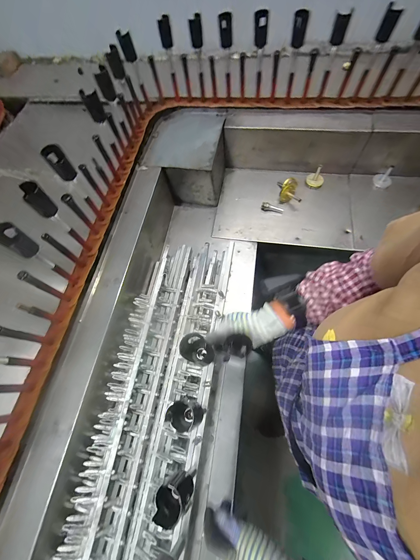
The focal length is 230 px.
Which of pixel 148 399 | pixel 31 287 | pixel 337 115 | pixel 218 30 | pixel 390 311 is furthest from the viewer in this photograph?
pixel 31 287

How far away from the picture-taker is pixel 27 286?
100.0 centimetres

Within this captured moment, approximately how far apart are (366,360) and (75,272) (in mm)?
648

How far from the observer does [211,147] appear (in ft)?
2.558

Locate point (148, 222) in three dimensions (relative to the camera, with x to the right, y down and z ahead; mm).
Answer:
(-204, -191, 774)

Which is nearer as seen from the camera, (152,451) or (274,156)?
(152,451)

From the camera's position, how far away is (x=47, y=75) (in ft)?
3.461

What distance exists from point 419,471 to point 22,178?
1152 millimetres

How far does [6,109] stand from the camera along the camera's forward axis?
0.955 m

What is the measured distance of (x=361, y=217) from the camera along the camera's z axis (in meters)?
0.967

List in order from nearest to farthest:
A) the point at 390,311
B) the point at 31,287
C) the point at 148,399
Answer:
the point at 390,311
the point at 148,399
the point at 31,287

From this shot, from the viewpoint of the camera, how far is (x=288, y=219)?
2.830 feet

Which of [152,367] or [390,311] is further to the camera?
[152,367]

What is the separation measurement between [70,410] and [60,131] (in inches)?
45.22

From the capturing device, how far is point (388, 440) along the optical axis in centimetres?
19.9

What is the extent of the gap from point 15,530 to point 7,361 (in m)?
0.341

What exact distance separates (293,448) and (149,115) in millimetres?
1070

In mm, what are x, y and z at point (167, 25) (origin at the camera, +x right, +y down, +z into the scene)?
(-125, -750, 687)

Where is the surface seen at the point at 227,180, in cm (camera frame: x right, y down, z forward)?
(7.4, -40.8, 96.0)

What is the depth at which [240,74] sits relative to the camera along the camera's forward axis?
0.756 meters

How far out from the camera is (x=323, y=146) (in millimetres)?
842

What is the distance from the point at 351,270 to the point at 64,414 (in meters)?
0.655

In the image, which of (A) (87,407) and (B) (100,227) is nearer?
(A) (87,407)
